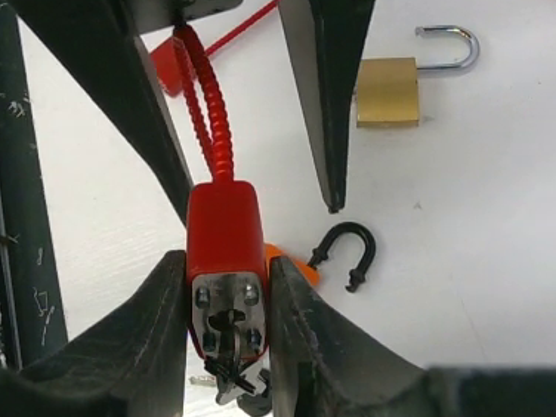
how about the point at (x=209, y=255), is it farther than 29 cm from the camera no
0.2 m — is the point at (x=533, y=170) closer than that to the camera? no
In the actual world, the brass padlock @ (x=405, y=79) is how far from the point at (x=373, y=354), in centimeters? 32 cm
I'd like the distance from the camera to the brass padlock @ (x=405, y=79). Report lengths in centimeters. 38 cm
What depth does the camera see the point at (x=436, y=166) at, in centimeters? 38 cm
